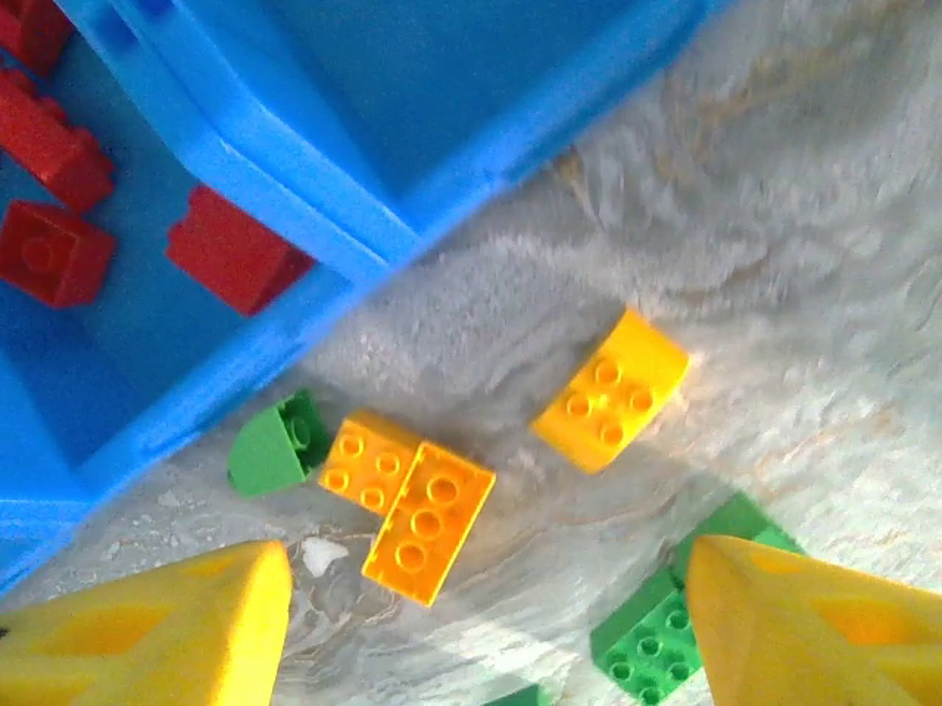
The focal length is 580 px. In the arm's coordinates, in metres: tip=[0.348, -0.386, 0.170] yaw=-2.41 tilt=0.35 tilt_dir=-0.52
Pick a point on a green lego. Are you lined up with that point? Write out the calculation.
Green lego: at (286, 440)
Spot straight below the gripper: (527, 397)
Error right in the picture ≈ -0.090 m
Error up in the picture ≈ -0.012 m
Picture right, in the arm's axes = (cos(yaw), sin(yaw)) = (cos(-2.41), sin(-2.41)) = (-0.744, -0.668)
Picture up, in the arm's axes = (-sin(yaw), cos(yaw)) = (0.668, -0.744)
Move = error right × picture right + error up × picture up = -0.090 × (-0.744, -0.668) + (-0.012) × (0.668, -0.744) = (0.059, 0.069) m
Goal = tip + move = (0.348, -0.386) + (0.059, 0.069) = (0.407, -0.317) m
Distance to move = √(0.059² + 0.069²) = 0.091 m
Lined up (within 0.02 m)? 0.091 ≥ 0.02, so no
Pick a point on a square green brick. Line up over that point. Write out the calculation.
Square green brick: at (738, 518)
Spot straight below the gripper: (527, 397)
Error right in the picture ≈ 0.082 m
Error up in the picture ≈ -0.044 m
Picture right, in the arm's axes = (cos(yaw), sin(yaw)) = (cos(-2.41), sin(-2.41)) = (-0.744, -0.668)
Picture up, in the arm's axes = (-sin(yaw), cos(yaw)) = (0.668, -0.744)
Move = error right × picture right + error up × picture up = 0.082 × (-0.744, -0.668) + (-0.044) × (0.668, -0.744) = (-0.090, -0.022) m
Goal = tip + move = (0.348, -0.386) + (-0.090, -0.022) = (0.258, -0.408) m
Distance to move = √((-0.090)² + (-0.022)²) = 0.093 m
Lined up before the move (within 0.02 m)? 0.093 ≥ 0.02, so no
